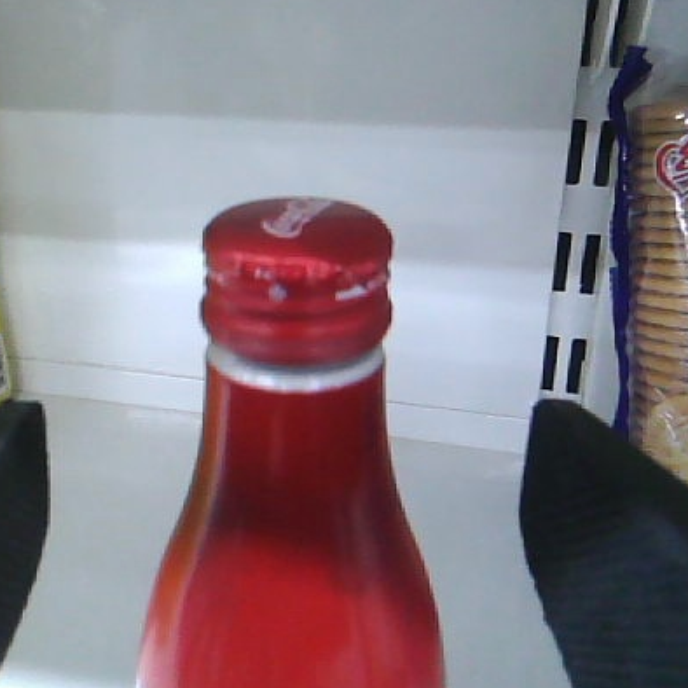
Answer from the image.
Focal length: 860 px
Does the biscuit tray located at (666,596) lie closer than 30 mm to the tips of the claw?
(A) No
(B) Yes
(A)
